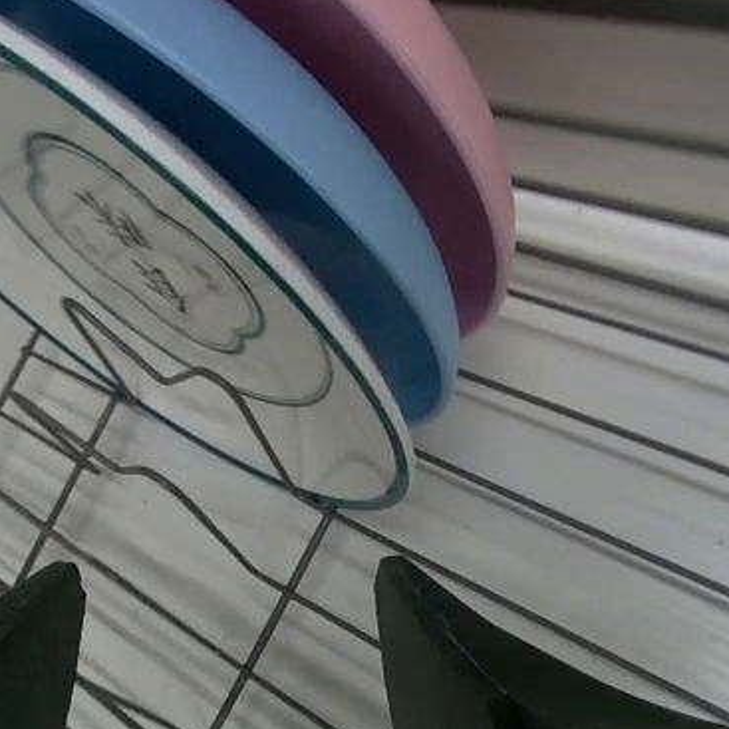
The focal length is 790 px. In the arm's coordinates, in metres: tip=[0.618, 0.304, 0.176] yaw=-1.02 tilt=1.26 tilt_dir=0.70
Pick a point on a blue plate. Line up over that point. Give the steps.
Blue plate: pixel (179, 52)
Going straight down, the gripper lands at: (416, 656)
Error right in the image ≈ 0.015 m (measured in the arm's xy plane; from this camera angle, the point appears left of the landing spot)
Error up in the image ≈ 0.079 m
Image right, in the arm's axes = (cos(yaw), sin(yaw)) = (cos(-1.02), sin(-1.02)) = (0.523, -0.852)
Image up, in the arm's axes = (-sin(yaw), cos(yaw)) = (0.852, 0.523)
Move = error right · image right + error up · image up = 0.015 · (0.523, -0.852) + 0.079 · (0.852, 0.523) = (0.075, 0.029) m
Goal = tip + move = (0.618, 0.304) + (0.075, 0.029) = (0.693, 0.333) m
Distance to move = √(0.075² + 0.029²) = 0.080 m
Lined up before the move (within 0.02 m)? 0.080 ≥ 0.02, so no
